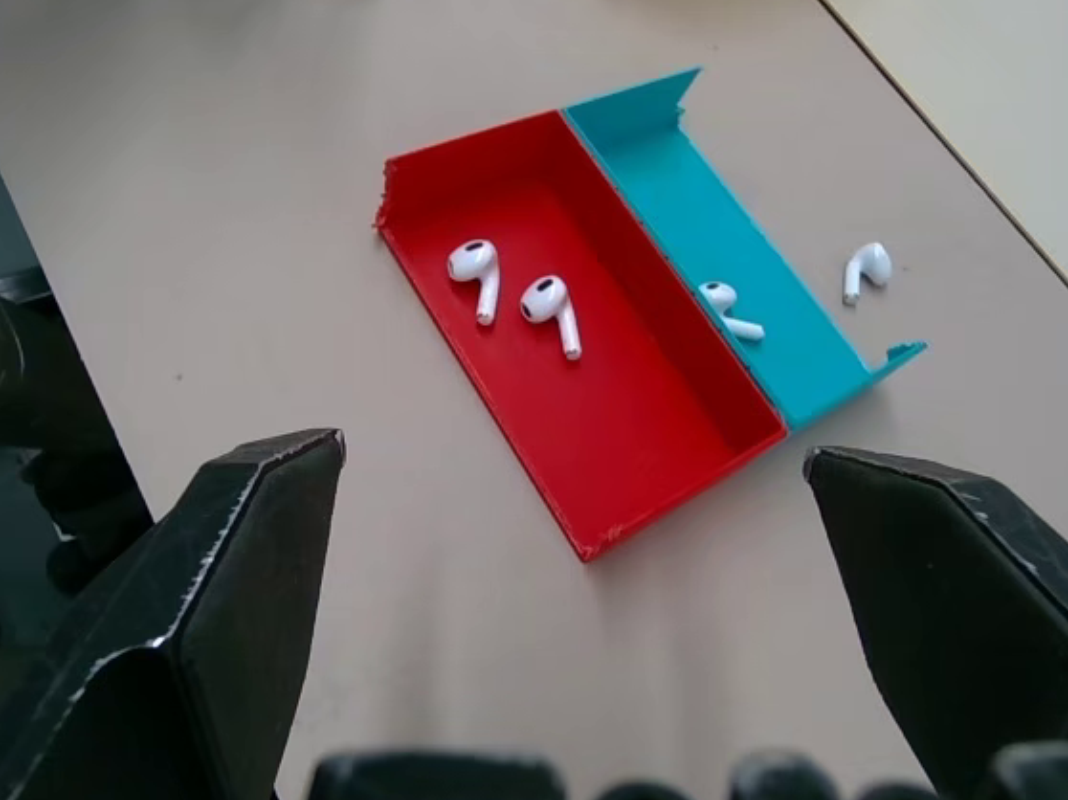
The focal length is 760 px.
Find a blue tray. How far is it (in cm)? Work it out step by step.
Position in the image: (691, 188)
Endpoints: (636, 87), (858, 391)
Apparent span = sqrt((858 - 636)**2 + (391 - 87)**2) = 376 px
Real span ~ 15.1 cm
Depth = focal length * real span / apparent span = 760 * 15.1 / 376 = 30.5 cm
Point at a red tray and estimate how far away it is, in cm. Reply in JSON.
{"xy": [663, 444], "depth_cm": 26.5}
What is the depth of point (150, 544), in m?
0.066
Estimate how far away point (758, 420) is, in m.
0.253
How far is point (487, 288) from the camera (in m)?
0.271
